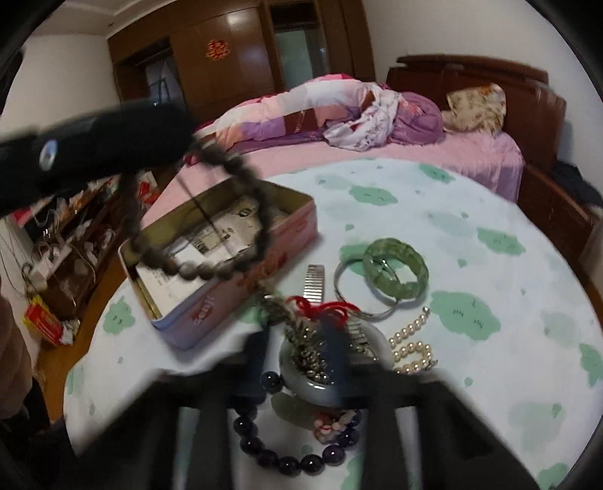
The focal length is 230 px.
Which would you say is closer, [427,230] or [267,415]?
[267,415]

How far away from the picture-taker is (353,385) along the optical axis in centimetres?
6.5

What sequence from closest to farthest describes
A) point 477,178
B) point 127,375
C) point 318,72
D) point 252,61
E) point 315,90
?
point 127,375, point 477,178, point 315,90, point 252,61, point 318,72

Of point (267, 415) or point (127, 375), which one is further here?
point (127, 375)

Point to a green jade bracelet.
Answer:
(396,271)

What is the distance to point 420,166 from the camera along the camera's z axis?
1.038ft

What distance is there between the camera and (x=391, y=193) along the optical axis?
0.287m

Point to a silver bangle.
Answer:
[341,283]

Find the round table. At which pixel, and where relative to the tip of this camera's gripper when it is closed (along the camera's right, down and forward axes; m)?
[490,264], offset (0.199, -0.030, 0.042)

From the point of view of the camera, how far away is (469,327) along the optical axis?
0.455 feet

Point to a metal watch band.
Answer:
[315, 283]

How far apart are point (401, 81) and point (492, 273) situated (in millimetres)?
2510

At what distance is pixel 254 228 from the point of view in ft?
0.925

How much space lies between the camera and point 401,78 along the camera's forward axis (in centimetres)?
163.9

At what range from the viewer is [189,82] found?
2.157m

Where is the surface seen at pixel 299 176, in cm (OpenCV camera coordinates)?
(0.9, -13.7, 37.5)

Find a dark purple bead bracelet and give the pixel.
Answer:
[286, 460]

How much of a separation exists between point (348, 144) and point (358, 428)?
3.194ft

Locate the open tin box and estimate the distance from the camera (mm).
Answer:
(298, 226), 227 mm

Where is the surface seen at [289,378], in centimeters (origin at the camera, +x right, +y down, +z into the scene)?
(-0.2, 6.3, 11.0)

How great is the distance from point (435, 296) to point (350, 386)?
0.147 metres

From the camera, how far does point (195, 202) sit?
282 millimetres

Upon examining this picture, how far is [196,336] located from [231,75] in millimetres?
3236
